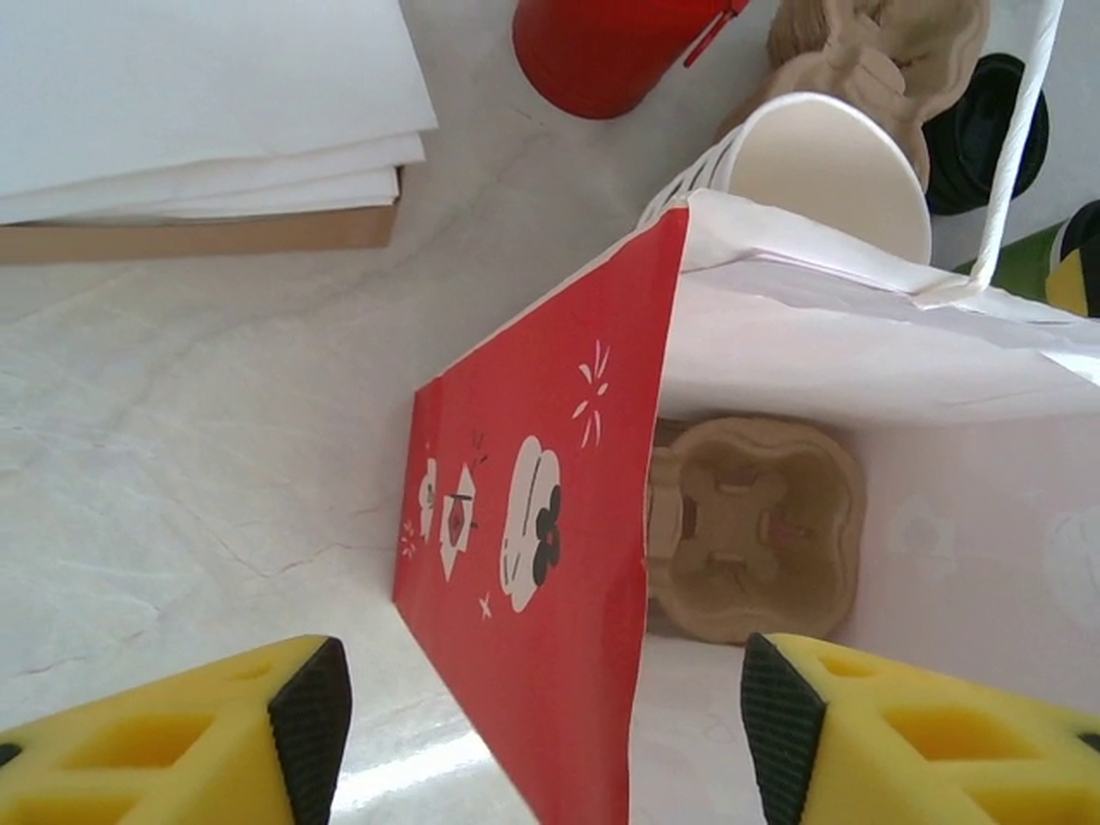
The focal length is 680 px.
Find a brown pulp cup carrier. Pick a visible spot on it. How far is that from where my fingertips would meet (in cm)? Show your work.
Where the fingertips would meet: pixel (545, 670), depth: about 9.3 cm
Brown pulp cup carrier: pixel (915, 59), depth: about 39.3 cm
Ahead = object depth - fingertip depth = 39.3 - 9.3 = 30.0 cm
Right of the fingertips: about 22.0 cm
Down from the fingertips: about -24.4 cm
Distance = sqrt(ahead^2 + right^2 + down^2) = sqrt(30.0^2 + 22.0^2 + (-24.4)^2) = 44.5 cm
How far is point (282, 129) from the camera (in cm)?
28.3
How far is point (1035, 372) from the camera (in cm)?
20.4
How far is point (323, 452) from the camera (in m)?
0.337
